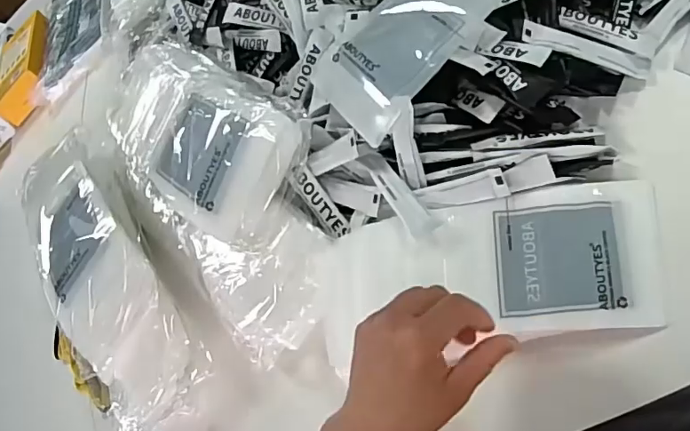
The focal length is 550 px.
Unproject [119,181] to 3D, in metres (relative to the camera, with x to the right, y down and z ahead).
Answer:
(-0.285, -0.038, 0.637)

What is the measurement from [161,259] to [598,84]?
0.480 m

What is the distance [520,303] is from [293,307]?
193 mm

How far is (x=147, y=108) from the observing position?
1.899 ft

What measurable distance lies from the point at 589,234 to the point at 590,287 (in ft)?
0.138

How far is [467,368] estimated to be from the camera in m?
0.316

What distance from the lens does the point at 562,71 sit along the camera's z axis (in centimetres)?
42.1

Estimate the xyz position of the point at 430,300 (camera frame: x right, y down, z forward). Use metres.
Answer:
(0.052, 0.053, 0.334)

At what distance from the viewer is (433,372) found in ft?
1.010

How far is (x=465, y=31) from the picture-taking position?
0.432 m

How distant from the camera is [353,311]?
44.8 cm

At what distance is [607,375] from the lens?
368 millimetres

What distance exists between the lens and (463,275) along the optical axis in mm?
417

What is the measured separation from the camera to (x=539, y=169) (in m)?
0.408

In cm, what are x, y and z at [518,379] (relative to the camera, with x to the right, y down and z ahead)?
(12.9, 12.9, 39.4)
